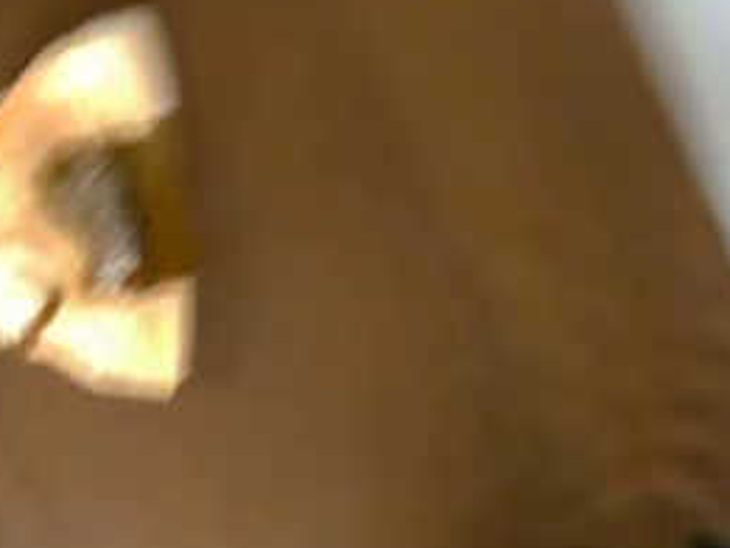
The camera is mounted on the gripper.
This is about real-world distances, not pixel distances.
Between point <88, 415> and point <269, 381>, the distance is 0.09 m.
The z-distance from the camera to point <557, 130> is 0.48 m.
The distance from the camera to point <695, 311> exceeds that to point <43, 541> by 0.13 m.
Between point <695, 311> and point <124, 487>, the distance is 0.32 m.
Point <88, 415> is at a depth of 0.39 m.
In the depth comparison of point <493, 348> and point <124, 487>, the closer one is point <124, 487>.
